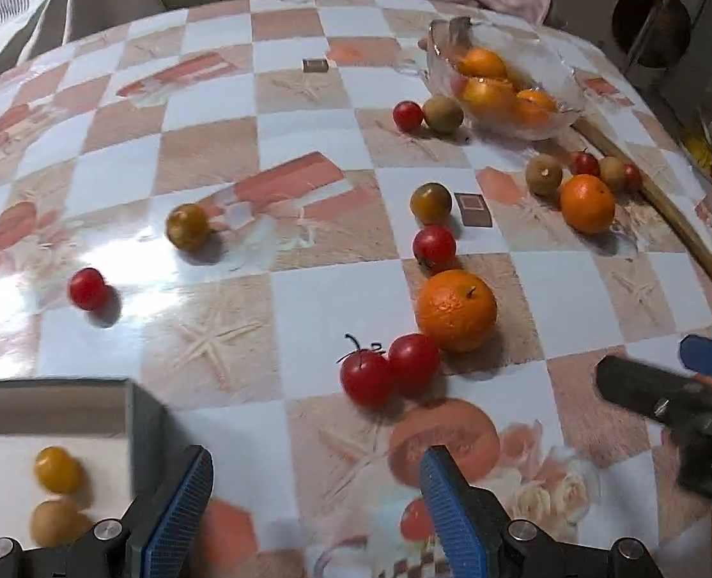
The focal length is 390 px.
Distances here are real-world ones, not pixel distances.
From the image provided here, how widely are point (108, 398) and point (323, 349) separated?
9.8cm

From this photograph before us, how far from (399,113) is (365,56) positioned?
105 millimetres

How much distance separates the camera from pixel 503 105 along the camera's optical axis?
0.792 ft

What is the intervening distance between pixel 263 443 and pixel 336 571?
0.210 ft

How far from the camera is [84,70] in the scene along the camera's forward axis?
0.28m

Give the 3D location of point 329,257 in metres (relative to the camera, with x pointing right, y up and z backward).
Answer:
(-0.013, 0.016, -0.200)

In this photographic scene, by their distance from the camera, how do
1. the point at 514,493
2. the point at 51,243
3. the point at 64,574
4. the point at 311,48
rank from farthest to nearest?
the point at 311,48 → the point at 51,243 → the point at 514,493 → the point at 64,574

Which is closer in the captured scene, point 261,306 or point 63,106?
point 261,306

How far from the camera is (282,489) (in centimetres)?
14.5

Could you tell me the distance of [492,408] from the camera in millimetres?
172

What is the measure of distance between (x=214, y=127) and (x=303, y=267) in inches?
5.11

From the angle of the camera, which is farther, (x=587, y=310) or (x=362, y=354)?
(x=587, y=310)

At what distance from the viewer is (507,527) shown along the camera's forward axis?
72 mm

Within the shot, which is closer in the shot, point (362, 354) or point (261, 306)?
point (362, 354)

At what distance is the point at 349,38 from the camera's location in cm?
31.5

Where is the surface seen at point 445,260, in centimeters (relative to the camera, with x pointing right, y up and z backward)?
(4.5, 1.5, -19.3)

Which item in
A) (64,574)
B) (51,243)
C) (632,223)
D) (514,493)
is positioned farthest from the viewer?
(632,223)

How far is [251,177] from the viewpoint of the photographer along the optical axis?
0.22m

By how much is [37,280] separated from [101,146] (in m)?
0.11

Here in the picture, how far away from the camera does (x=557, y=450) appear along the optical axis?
165 mm

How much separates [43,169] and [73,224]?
0.269 ft

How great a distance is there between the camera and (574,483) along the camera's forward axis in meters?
0.16

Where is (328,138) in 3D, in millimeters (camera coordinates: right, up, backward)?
(-16, 98, -242)
